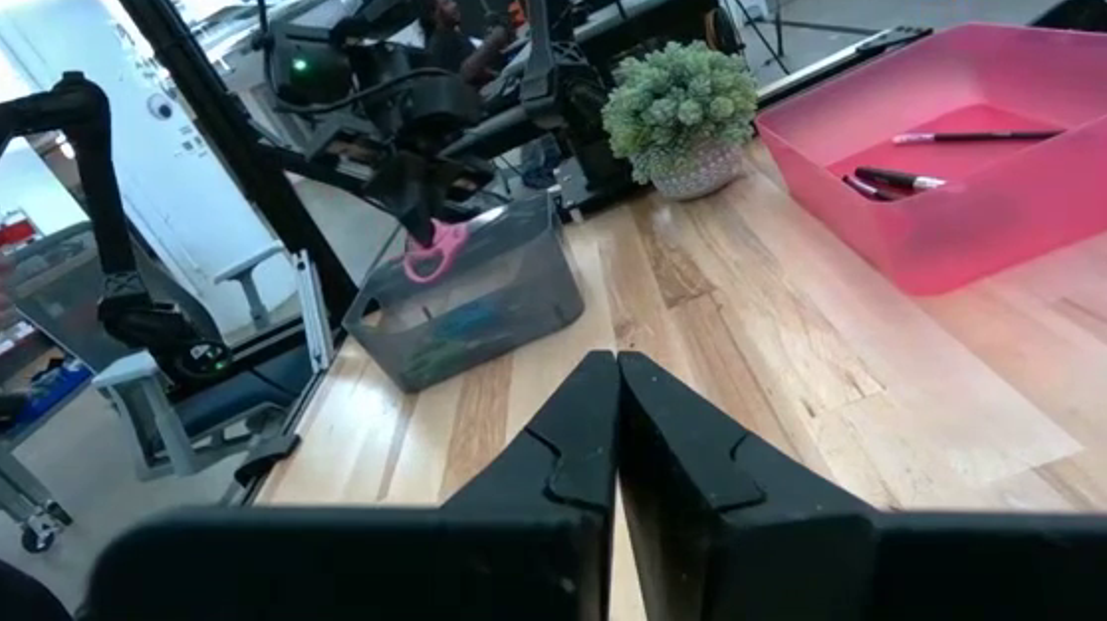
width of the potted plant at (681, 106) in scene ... 132 millimeters
